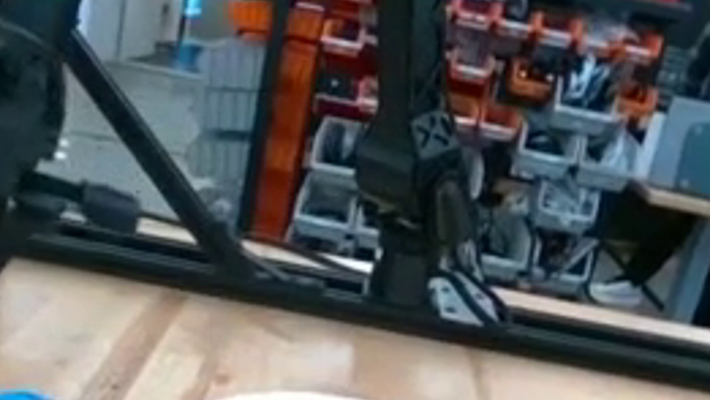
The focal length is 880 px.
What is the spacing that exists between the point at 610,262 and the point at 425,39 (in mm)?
1784

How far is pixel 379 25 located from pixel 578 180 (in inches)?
60.49

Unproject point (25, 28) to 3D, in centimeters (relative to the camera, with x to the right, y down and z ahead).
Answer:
(-16.2, -8.4, 43.8)

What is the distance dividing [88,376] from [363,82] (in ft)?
6.057

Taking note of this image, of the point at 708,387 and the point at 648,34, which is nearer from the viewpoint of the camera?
the point at 708,387

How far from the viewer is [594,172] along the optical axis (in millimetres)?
2096

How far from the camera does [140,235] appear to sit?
759 mm

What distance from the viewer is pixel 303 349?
0.650m

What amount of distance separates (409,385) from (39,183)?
0.981ft

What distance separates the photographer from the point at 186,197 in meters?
0.706

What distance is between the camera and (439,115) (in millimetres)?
690

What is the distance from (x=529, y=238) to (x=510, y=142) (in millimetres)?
239

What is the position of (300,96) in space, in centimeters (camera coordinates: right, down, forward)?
(-14.6, -26.7, 237.4)

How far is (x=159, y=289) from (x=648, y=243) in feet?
5.903

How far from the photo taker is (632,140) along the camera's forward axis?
213.1cm

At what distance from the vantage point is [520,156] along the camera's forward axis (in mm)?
2114

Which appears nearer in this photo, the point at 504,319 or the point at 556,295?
the point at 504,319

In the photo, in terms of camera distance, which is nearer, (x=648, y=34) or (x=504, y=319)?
(x=504, y=319)

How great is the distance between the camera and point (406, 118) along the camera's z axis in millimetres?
673

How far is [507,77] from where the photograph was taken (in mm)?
2113

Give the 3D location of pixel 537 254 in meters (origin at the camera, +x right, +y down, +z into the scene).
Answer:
(0.442, 0.136, 2.176)
